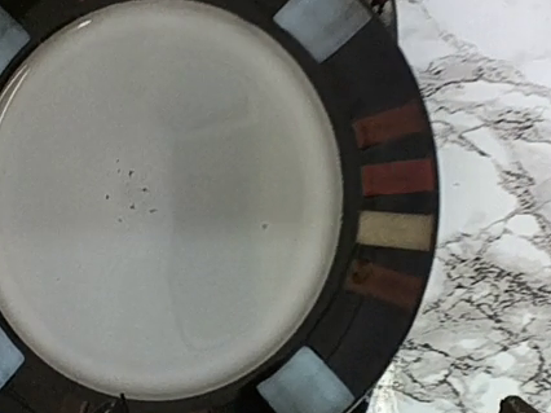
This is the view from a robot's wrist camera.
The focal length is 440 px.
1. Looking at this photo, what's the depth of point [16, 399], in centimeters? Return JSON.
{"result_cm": 15.0}
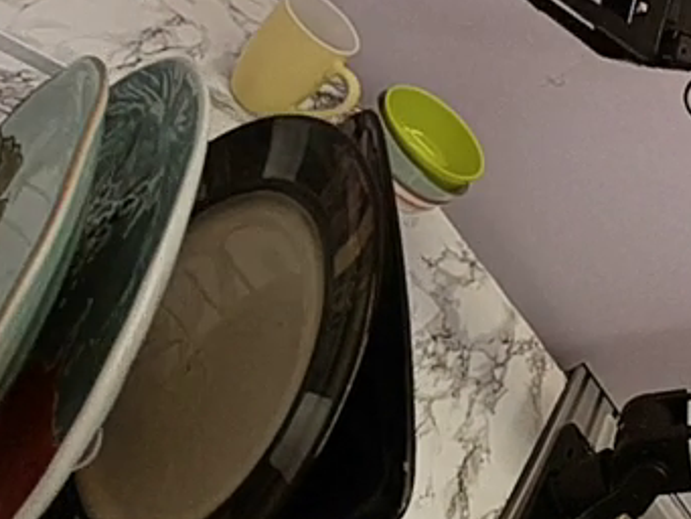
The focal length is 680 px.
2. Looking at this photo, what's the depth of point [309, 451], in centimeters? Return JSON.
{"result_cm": 19.6}
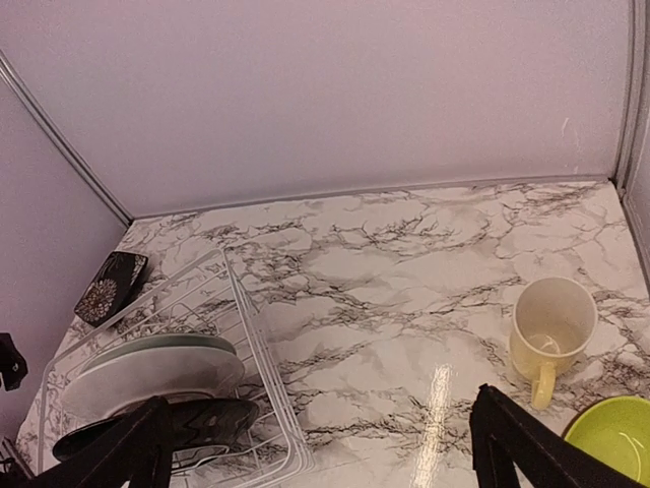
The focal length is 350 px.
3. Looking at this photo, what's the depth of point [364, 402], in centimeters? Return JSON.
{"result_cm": 36.8}
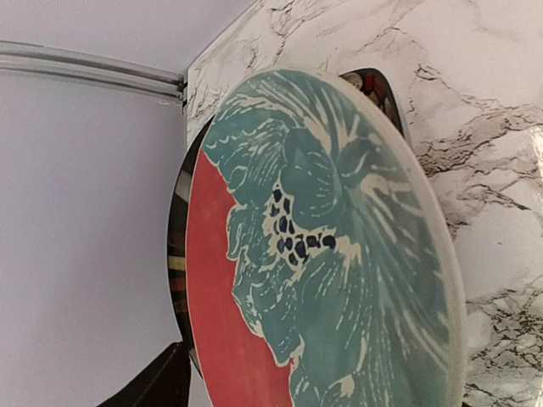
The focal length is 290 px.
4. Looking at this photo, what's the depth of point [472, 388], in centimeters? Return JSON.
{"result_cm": 9.9}
